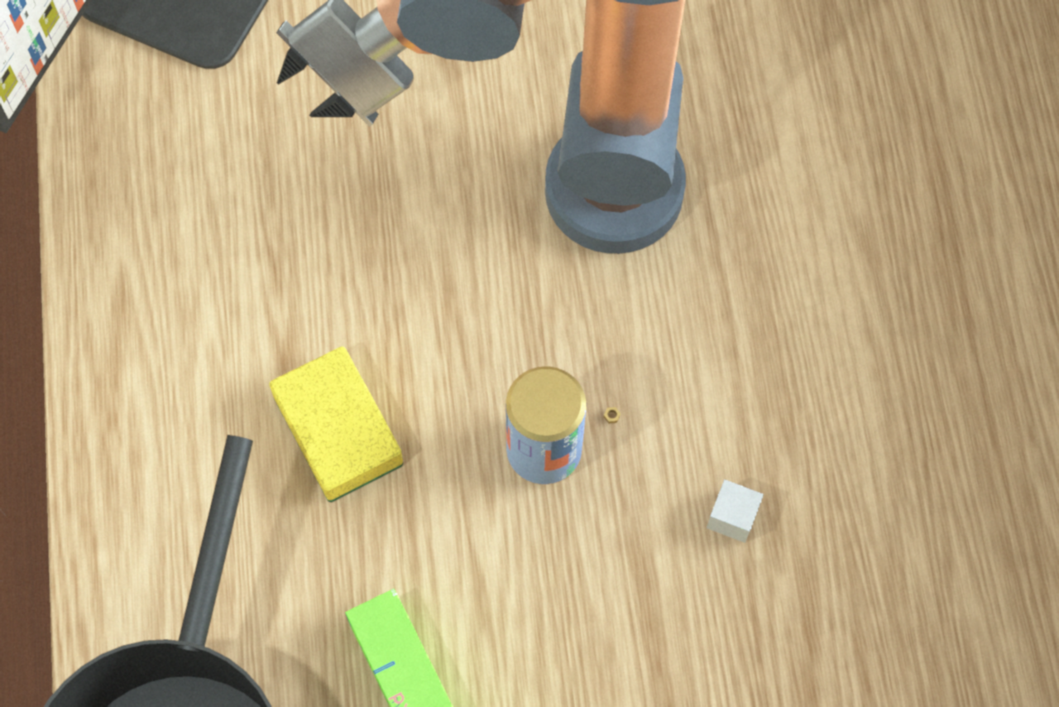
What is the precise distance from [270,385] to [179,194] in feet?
0.752

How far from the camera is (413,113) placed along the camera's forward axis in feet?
5.809

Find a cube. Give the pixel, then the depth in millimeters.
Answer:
[735, 511], 1590 millimeters

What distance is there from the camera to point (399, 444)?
5.407 ft

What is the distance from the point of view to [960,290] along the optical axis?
170.6 centimetres

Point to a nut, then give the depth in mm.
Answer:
(614, 411), 1656 mm

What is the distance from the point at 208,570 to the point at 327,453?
0.174 m

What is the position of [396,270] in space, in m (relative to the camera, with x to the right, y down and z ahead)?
(-0.121, -0.076, 1.710)

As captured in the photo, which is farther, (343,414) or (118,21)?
(118,21)

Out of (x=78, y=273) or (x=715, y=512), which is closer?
(x=715, y=512)

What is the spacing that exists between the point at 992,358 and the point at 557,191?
0.419 meters

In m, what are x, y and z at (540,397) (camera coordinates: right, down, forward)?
(0.009, 0.036, 1.535)

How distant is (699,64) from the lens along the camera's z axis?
5.880 ft

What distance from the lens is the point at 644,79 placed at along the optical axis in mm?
1477

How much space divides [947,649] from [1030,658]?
0.070 metres

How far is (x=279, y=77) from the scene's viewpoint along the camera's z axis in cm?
162.9

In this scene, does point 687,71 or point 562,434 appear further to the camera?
point 687,71

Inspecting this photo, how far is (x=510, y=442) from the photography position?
157.9 cm

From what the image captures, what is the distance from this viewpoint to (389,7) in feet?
4.958
